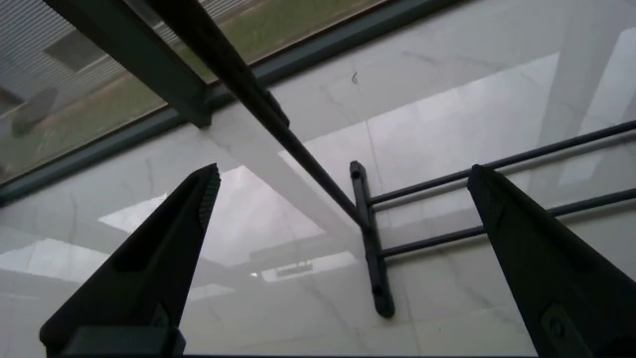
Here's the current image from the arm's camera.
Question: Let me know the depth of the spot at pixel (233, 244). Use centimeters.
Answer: 92.9 centimeters.

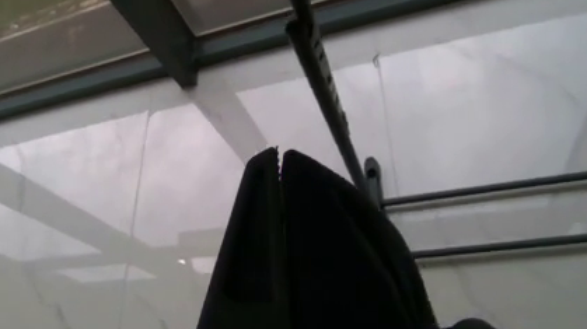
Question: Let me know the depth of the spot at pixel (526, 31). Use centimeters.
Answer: 117.7 centimeters.

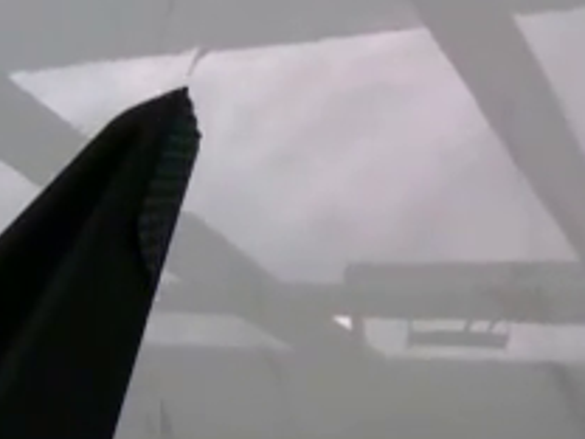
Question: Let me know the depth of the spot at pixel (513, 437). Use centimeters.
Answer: 79.3 centimeters.

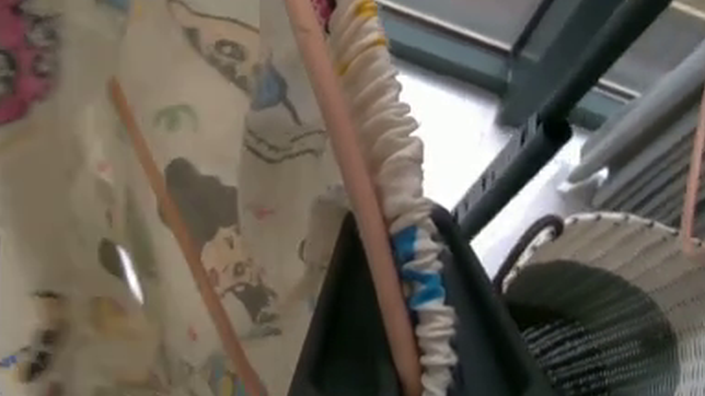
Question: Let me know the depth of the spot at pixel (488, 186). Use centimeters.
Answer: 53.6 centimeters.

